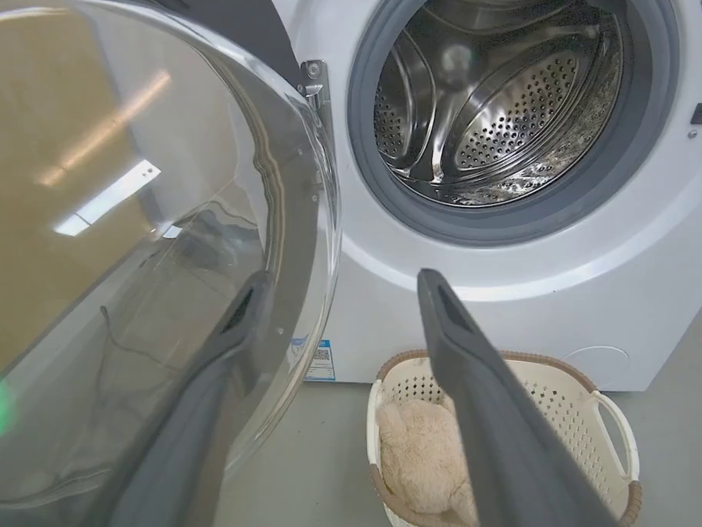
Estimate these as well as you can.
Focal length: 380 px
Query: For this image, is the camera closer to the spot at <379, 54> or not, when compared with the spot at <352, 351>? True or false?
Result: True
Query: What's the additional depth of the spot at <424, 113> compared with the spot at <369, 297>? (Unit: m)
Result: The spot at <424, 113> sits 0.209 m further back.
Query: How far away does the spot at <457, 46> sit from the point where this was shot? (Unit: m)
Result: Estimated at 0.685 m.
